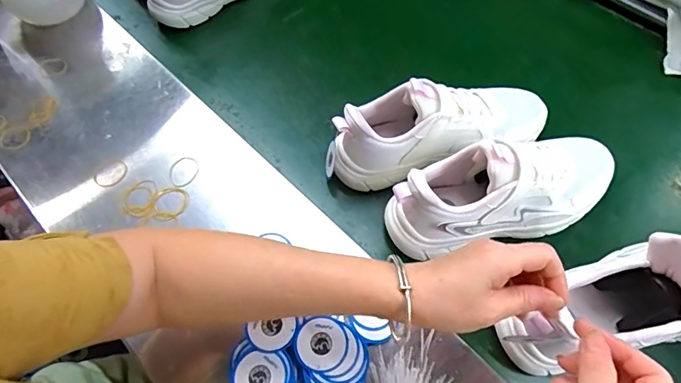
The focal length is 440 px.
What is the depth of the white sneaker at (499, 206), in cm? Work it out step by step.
Edge pixels: (383, 213), (614, 169)
Actual span across the view ≈ 25.6 cm
Span in the image = √((614 - 383)² + (213 - 169)²) = 235 px
Distance from the camera = focal length · actual span / span in the image = 440 · 25.6 / 235 = 47.9 cm
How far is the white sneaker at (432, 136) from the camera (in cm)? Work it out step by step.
Edge pixels: (326, 173), (544, 102)
Actual span across the view ≈ 26.8 cm
Span in the image = √((544 - 326)² + (173 - 102)²) = 229 px
Distance from the camera = focal length · actual span / span in the image = 440 · 26.8 / 229 = 51.5 cm
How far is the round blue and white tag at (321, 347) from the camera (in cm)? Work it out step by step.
Edge pixels: (294, 344), (348, 344)
Actual span across the view ≈ 4.9 cm
Span in the image = 348 - 294 = 54 px
Distance from the camera = focal length · actual span / span in the image = 440 · 4.9 / 54 = 39.9 cm
